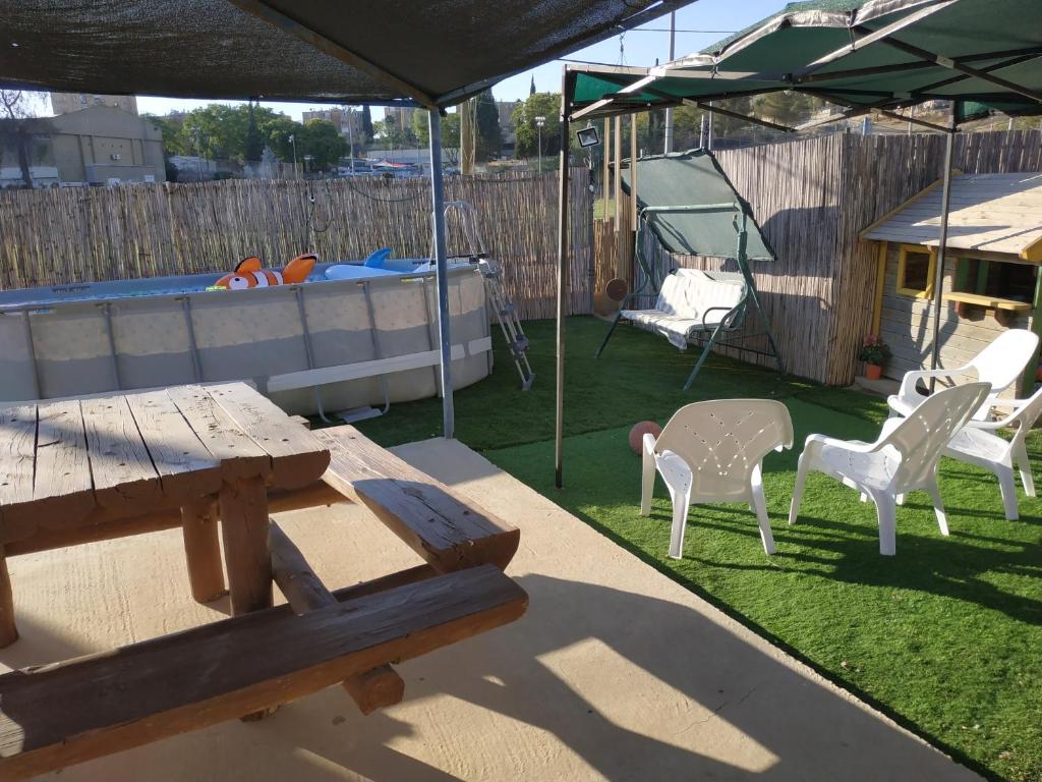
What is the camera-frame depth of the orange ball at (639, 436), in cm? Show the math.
Edge pixels: (657, 422), (631, 449)
Actual size parallel to the image plane ≈ 26.1 cm
Size in pixels = √((657 - 631)² + (449 - 422)²) = 37 px
Focal length ≈ 770 px
Distance from the camera = focal length · actual size / size in pixels = 770 · 26.1 / 37 = 543.2 cm
